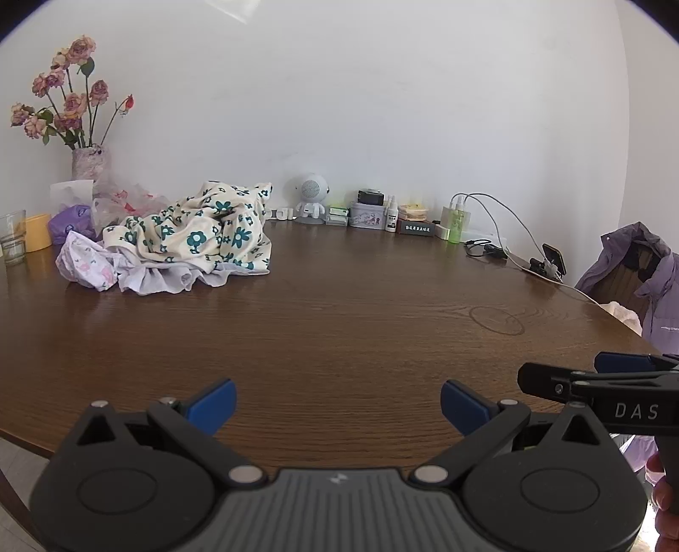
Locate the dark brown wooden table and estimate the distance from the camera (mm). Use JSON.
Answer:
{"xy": [340, 323], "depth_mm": 326}

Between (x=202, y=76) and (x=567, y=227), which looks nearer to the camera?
(x=202, y=76)

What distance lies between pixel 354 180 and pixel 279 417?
0.777 meters

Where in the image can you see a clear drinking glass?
[13, 238]

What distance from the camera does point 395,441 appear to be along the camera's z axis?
18.7 centimetres

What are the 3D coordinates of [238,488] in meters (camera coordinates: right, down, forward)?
(-0.021, 0.037, 0.054)

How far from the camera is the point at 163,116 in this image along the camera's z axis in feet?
2.233

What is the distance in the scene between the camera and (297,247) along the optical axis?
22.64 inches

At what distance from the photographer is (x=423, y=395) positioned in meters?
0.232

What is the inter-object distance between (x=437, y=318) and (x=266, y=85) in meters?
0.770

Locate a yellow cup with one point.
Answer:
(38, 232)

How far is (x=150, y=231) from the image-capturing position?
1.350 feet

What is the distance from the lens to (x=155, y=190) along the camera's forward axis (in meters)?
0.774

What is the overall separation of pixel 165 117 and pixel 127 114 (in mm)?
143

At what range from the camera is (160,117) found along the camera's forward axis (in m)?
0.681

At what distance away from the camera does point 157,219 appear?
428mm

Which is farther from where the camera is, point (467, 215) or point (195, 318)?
point (467, 215)

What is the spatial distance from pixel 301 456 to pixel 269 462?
20 millimetres

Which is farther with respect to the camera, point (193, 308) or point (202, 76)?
point (202, 76)

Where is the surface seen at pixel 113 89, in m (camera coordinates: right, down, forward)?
(-0.692, -0.668, 0.598)
